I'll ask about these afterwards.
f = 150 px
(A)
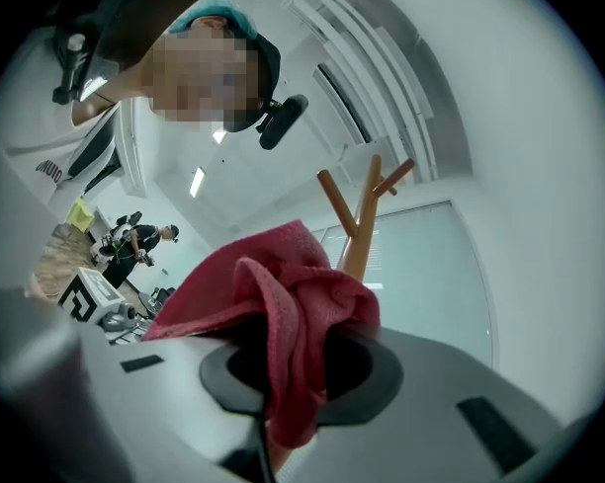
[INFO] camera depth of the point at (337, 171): 1.7 metres.
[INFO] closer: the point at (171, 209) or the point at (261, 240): The point at (261, 240).
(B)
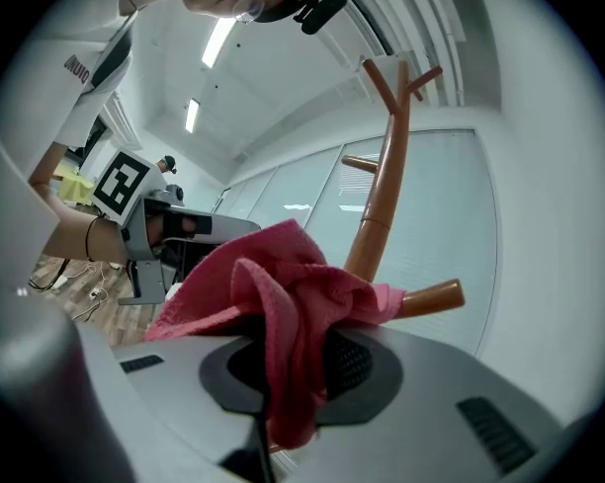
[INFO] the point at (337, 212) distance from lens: 0.9 metres.
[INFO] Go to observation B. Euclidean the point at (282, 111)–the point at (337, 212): 2.1 metres.
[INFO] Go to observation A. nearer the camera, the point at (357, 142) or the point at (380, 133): The point at (380, 133).
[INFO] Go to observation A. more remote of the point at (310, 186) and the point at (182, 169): The point at (182, 169).
